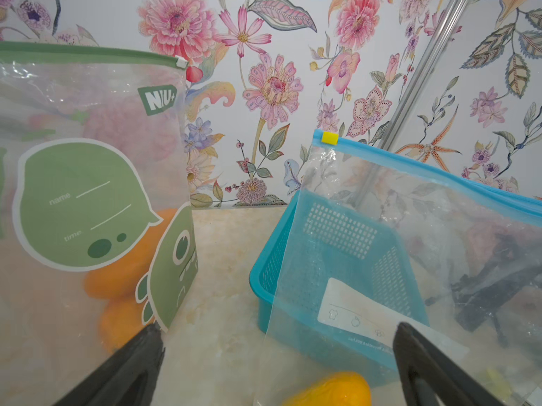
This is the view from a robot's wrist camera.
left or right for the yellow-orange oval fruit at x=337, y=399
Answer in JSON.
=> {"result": "right"}
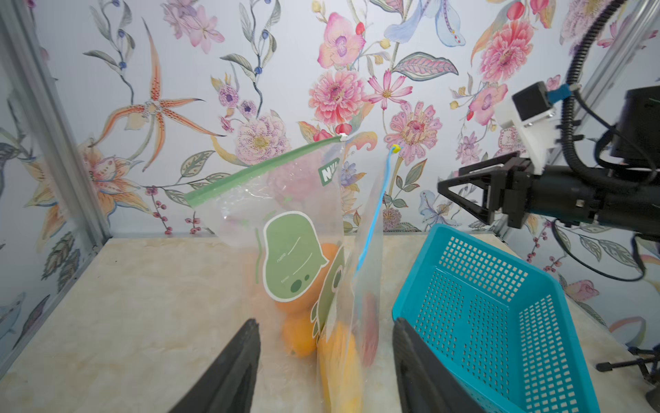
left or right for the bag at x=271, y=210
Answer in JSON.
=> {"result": "left"}
